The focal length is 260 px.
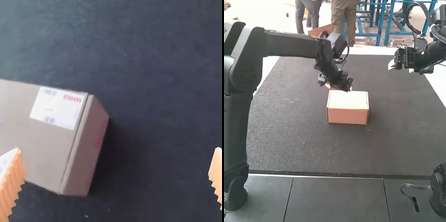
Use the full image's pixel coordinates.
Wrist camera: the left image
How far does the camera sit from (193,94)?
376 mm

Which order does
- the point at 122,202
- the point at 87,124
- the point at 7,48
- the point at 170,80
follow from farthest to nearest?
1. the point at 7,48
2. the point at 170,80
3. the point at 122,202
4. the point at 87,124

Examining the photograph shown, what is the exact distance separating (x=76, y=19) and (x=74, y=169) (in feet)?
1.05

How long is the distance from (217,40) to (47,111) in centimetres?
30.7

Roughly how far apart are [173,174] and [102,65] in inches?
8.49

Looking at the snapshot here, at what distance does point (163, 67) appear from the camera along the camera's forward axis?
40.4cm

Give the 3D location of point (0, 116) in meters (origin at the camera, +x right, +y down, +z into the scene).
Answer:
(-0.158, 0.008, 0.335)

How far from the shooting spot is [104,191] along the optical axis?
357 mm

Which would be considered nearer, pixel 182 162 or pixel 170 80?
pixel 182 162

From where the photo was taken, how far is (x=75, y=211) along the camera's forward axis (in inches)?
13.96

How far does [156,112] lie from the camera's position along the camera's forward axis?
381mm

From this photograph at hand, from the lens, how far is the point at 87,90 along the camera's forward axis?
42.1cm

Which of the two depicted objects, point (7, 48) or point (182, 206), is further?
point (7, 48)

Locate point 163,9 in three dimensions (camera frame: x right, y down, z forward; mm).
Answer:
(101, -197, 447)

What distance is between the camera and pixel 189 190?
329 millimetres

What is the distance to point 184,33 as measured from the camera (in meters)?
0.42

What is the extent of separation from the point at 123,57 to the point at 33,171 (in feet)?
0.80
